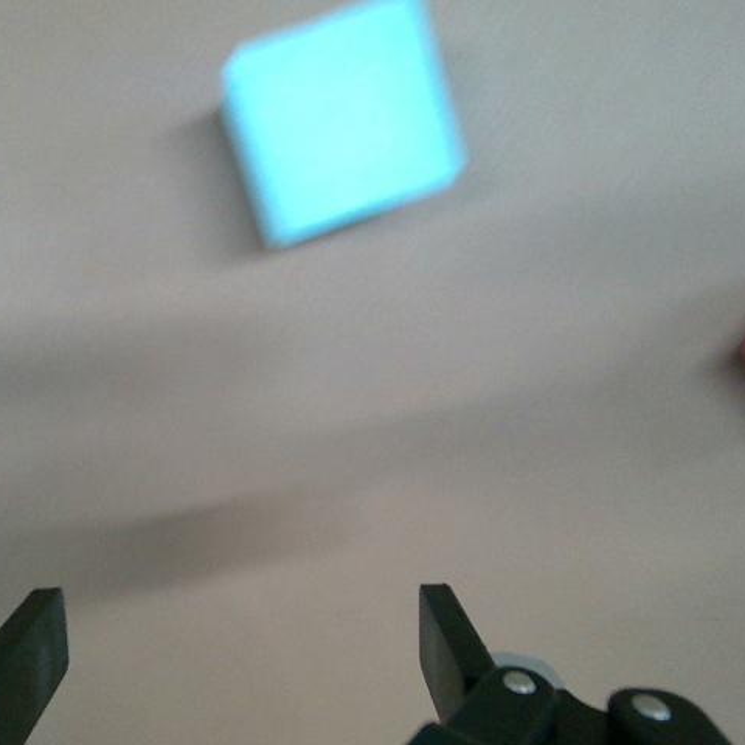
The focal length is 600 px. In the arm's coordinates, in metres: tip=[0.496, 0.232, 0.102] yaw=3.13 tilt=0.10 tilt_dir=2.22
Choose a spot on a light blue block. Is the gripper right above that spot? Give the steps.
Light blue block: pixel (337, 112)
Where the gripper would land: (243, 461)
Offset right in the picture ≈ 0.032 m
Offset up in the picture ≈ 0.135 m
Picture right, in the arm's axes = (cos(yaw), sin(yaw)) = (cos(3.13), sin(3.13)) = (-1.000, 0.012)
Picture up, in the arm's axes = (-sin(yaw), cos(yaw)) = (-0.012, -1.000)
Move = offset right × picture right + offset up × picture up = 0.032 × (-1.000, 0.012) + 0.135 × (-0.012, -1.000) = (-0.034, -0.135) m
New position = tip + move = (0.496, 0.232) + (-0.034, -0.135) = (0.462, 0.097) m
Distance to move = √((-0.034)² + (-0.135)²) = 0.139 m
Lined up (within 0.02 m)? 0.139 ≥ 0.02, so no
